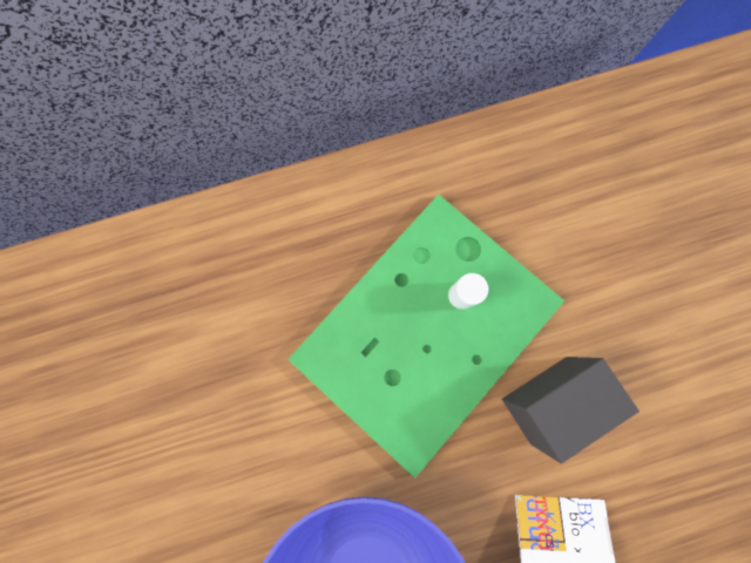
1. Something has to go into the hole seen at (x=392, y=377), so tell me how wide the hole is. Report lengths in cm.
1.5
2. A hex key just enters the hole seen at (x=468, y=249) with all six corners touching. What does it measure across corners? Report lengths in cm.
2.3
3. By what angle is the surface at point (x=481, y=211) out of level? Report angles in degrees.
0
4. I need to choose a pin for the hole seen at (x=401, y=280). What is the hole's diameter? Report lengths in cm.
1.3
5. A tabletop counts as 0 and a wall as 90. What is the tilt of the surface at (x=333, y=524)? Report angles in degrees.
43
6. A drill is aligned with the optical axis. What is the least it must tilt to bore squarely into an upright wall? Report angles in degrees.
82
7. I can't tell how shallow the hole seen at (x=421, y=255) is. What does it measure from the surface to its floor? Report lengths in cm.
0.3
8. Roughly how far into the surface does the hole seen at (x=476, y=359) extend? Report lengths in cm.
0.5
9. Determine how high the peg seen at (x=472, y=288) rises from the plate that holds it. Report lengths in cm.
4.6
